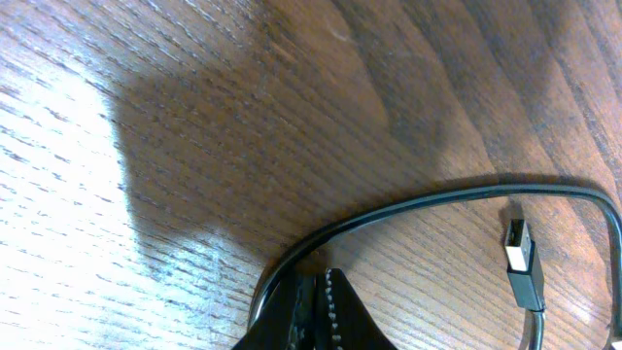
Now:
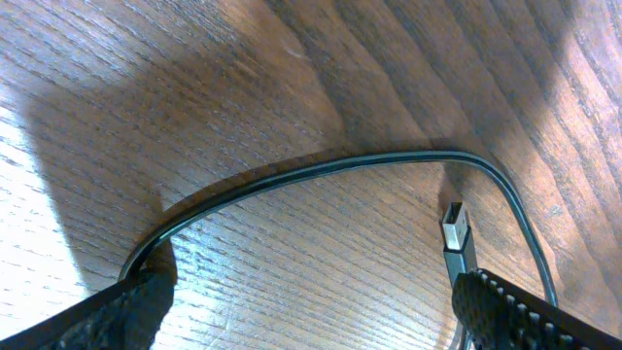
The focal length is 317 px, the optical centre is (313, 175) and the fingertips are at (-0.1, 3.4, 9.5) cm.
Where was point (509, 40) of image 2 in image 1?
[584, 22]
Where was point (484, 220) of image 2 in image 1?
[534, 228]
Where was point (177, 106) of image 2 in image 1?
[203, 95]
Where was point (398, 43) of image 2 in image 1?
[458, 26]
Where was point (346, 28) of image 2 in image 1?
[399, 7]
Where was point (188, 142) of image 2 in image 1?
[215, 137]
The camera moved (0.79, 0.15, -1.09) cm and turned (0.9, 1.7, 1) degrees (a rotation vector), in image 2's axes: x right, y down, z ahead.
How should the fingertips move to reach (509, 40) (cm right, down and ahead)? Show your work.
Same point in image 1: (584, 22)
Lens distortion: small
Without the rotation = (584, 22) rotated by (-0.9, -1.7, -1) degrees = (564, 27)
Disparity in x = 564 − 509 = 55 px
Pixels from centre = 564 − 313 = 251 px
Depth = (focal length × move right − pixels from centre × move ahead) / disparity = (317 × 0.79 − 251 × (-1.09)) / 55 = (250.43 − (-273.59)) / 55 = 524.02 / 55 = 9.5 cm
Right of the camera = (x − centre x) × depth / focal length = (509 − 313) × 9.5 / 317 = 5.9 cm
Down from the camera = (y − centre y) × depth / focal length = (40 − 175) × 9.5 / 317 = -4.0 cm
Offset = (right, down, depth) − fingertips = (5.9, -4.0, 9.5) − (-0.1, 3.4, 9.5) = (6.0, -7.4, 0.0) cm
Would closing now pinch that exact spot? no
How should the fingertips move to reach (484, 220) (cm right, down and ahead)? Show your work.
Same point in image 1: (534, 228)
Lens distortion: small
Without the rotation = (534, 228) rotated by (-0.9, -1.7, -1) degrees = (522, 228)
Disparity in x = 522 − 484 = 38 px
Pixels from centre = 522 − 313 = 209 px
Depth = (focal length × move right − pixels from centre × move ahead) / disparity = (317 × 0.79 − 209 × (-1.09)) / 38 = (250.43 − (-227.81)) / 38 = 478.24 / 38 = 12.6 cm
Right of the camera = (x − centre x) × depth / focal length = (484 − 313) × 12.6 / 317 = 6.8 cm
Down from the camera = (y − centre y) × depth / focal length = (220 − 175) × 12.6 / 317 = 1.8 cm
Offset = (right, down, depth) − fingertips = (6.8, 1.8, 12.6) − (-0.1, 3.4, 9.5) = (6.9, -1.6, 3.1) cm
Would closing now pinch that exact spot? no
